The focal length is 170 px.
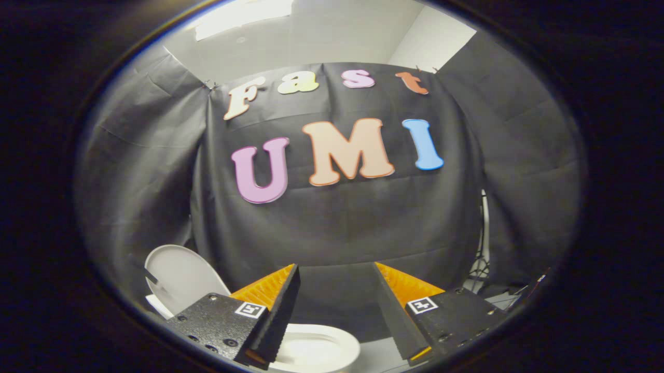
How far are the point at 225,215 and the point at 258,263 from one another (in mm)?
300

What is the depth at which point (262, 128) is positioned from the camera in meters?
0.725

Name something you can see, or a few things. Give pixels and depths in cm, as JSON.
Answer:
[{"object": "black cloth wall", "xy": [337, 228], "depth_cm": 64.4}]

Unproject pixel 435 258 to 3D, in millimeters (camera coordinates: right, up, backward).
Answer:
(454, -363, -607)

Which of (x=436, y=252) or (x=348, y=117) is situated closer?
(x=436, y=252)

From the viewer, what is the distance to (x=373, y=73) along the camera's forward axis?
794 millimetres

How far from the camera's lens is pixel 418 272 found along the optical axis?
1.949ft

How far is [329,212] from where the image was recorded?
2.159 ft

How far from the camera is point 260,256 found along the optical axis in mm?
618

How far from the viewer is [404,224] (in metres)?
0.640

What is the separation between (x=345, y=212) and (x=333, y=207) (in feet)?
0.180

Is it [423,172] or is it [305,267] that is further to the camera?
[423,172]

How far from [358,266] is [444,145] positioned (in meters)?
0.784

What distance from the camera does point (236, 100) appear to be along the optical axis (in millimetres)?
755

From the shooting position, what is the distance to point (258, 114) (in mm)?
738

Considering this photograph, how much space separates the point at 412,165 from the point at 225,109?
3.778 ft

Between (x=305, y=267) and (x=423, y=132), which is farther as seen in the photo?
(x=423, y=132)

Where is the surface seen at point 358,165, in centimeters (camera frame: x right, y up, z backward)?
(9.0, 11.9, -69.3)
